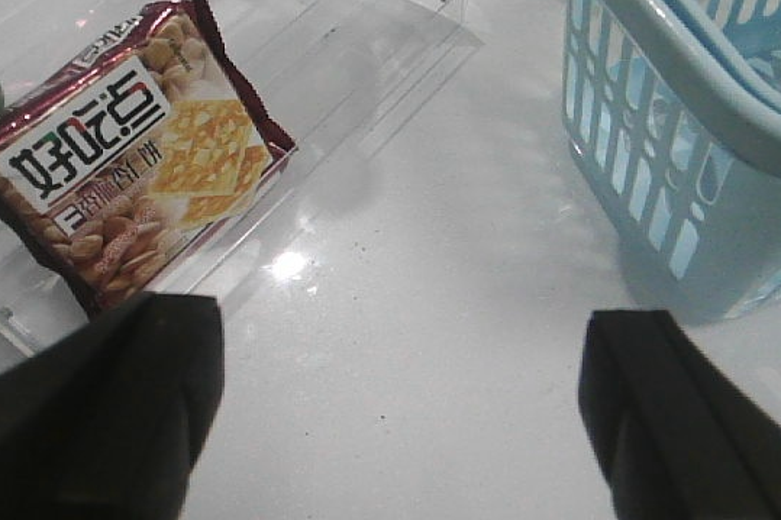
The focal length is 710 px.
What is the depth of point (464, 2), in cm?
53.5
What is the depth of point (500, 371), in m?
0.372
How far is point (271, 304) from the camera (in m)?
0.401
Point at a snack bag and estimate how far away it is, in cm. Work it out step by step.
Location: (147, 142)
Edges: (21, 236), (240, 74)
Size in the image = sqrt((240 - 21)^2 + (236 - 74)^2) = 272 px
Actual size ≈ 13.7 cm
Depth = focal length * actual size / size in the image = 710 * 13.7 / 272 = 35.8 cm
